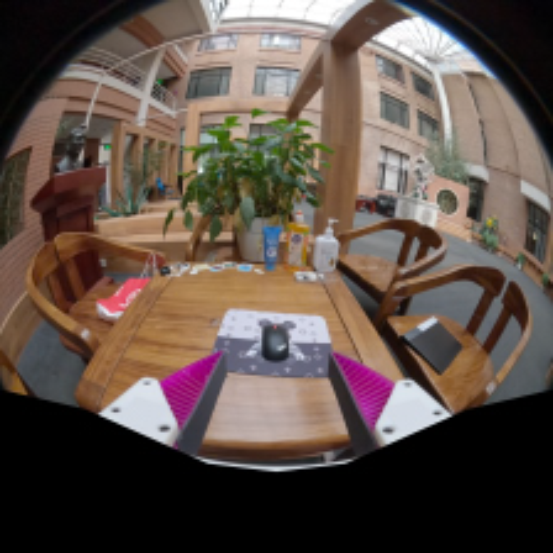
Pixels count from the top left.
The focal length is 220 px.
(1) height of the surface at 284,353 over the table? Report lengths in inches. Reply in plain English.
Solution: Measured up from the table, the surface at 284,353 is at 0.6 inches.
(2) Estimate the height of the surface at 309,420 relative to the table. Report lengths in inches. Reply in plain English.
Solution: Relative to the table, the height of the surface at 309,420 is 0.0 inches.
